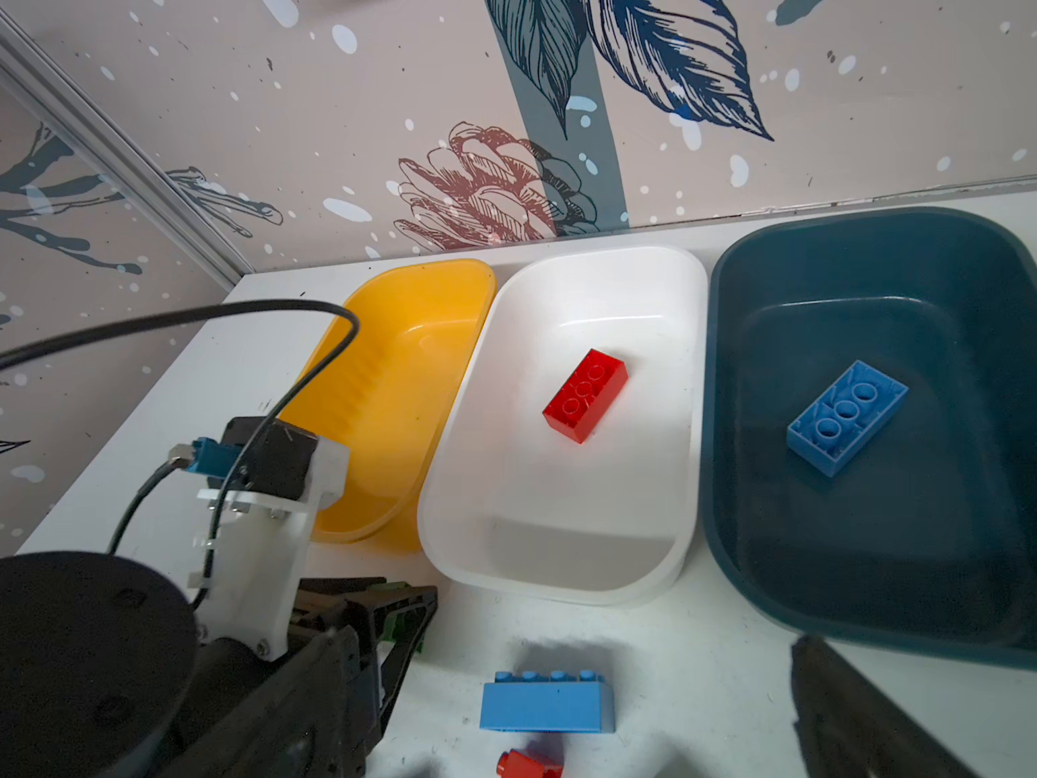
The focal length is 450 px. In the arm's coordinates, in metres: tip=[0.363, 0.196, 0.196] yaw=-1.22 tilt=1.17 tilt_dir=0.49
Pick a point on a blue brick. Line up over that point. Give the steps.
Blue brick: at (531, 702)
Spot straight below the gripper: (675, 733)
Gap right in the picture ≈ -0.066 m
Gap up in the picture ≈ 0.011 m
Picture right, in the arm's axes = (cos(yaw), sin(yaw)) = (cos(-1.22), sin(-1.22)) = (0.344, -0.939)
Picture up, in the arm's axes = (-sin(yaw), cos(yaw)) = (0.939, 0.344)
Move = gap right × picture right + gap up × picture up = -0.066 × (0.344, -0.939) + 0.011 × (0.939, 0.344) = (-0.012, 0.066) m
New position = tip + move = (0.363, 0.196) + (-0.012, 0.066) = (0.351, 0.262) m
Length of the move = √((-0.012)² + 0.066²) = 0.067 m
Lined up already (within 0.02 m)? 0.067 ≥ 0.02, so no
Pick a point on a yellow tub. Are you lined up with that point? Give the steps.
Yellow tub: at (378, 402)
Spot straight below the gripper: (675, 733)
Gap right in the picture ≈ -0.238 m
Gap up in the picture ≈ 0.249 m
Picture right, in the arm's axes = (cos(yaw), sin(yaw)) = (cos(-1.22), sin(-1.22)) = (0.344, -0.939)
Picture up, in the arm's axes = (-sin(yaw), cos(yaw)) = (0.939, 0.344)
Move = gap right × picture right + gap up × picture up = -0.238 × (0.344, -0.939) + 0.249 × (0.939, 0.344) = (0.152, 0.309) m
New position = tip + move = (0.363, 0.196) + (0.152, 0.309) = (0.515, 0.505) m
Length of the move = √(0.152² + 0.309²) = 0.344 m
Lined up (within 0.02 m)? 0.344 ≥ 0.02, so no
